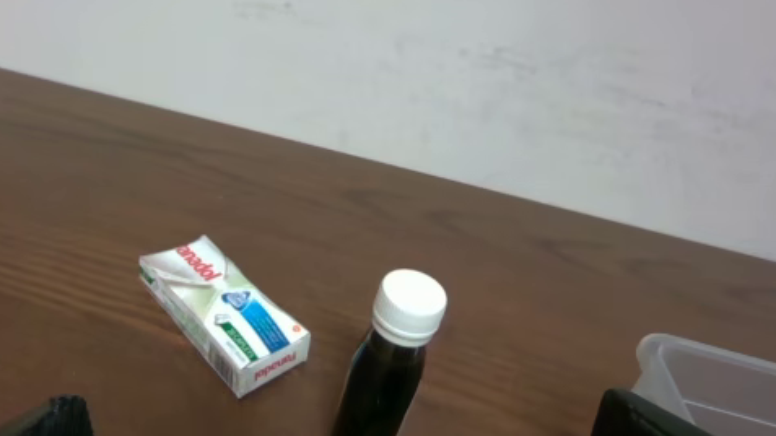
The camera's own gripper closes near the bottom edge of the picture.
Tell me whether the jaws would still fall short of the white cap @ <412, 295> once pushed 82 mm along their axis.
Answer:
Yes.
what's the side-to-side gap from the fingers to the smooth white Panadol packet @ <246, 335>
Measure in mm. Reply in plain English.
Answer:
Seen from the wrist camera, the smooth white Panadol packet @ <246, 335> is offset from the fingertips by 47 mm to the left.
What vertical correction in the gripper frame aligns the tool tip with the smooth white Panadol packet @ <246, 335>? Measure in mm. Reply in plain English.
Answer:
The gripper's vertical error to the smooth white Panadol packet @ <246, 335>, expressed in its own frame, is 110 mm down.
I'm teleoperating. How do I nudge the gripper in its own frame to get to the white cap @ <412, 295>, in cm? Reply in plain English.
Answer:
Measured from the fingertips in the end effector's frame, the white cap @ <412, 295> lies 3.5 cm to the right, 4.9 cm down and 11.8 cm forward.
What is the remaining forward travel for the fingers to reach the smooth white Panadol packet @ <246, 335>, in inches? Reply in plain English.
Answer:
The forward distance from the fingertips along the tool axis to the smooth white Panadol packet @ <246, 335> is 6.7 in.
